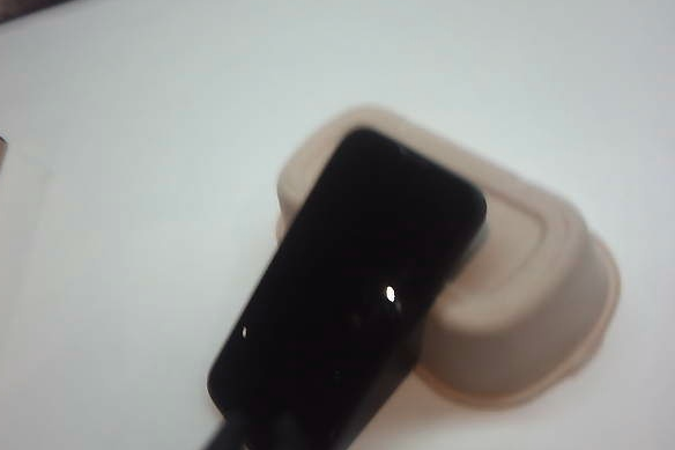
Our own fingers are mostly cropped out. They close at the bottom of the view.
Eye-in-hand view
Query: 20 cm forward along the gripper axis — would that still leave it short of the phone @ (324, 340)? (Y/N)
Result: N
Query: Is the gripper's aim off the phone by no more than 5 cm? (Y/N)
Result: N
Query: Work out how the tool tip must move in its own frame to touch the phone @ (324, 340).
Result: 1.2 cm right, 8.6 cm down, 11.5 cm forward
